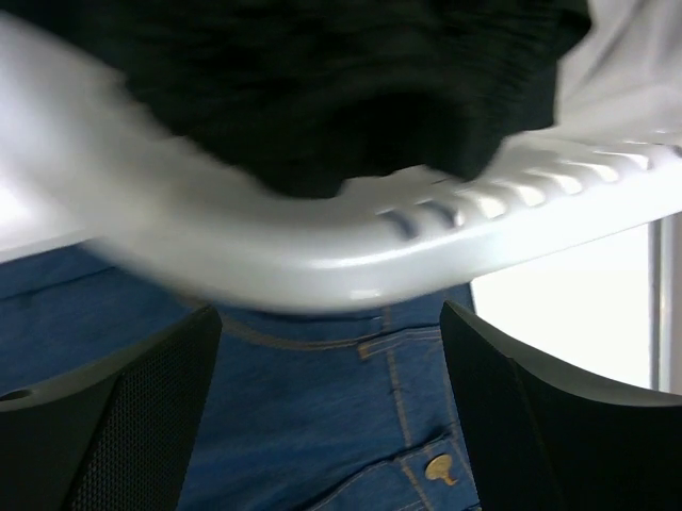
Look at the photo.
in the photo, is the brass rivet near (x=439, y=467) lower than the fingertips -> yes
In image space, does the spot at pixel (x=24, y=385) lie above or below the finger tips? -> below
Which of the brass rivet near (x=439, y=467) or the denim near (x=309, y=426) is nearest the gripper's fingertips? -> the denim
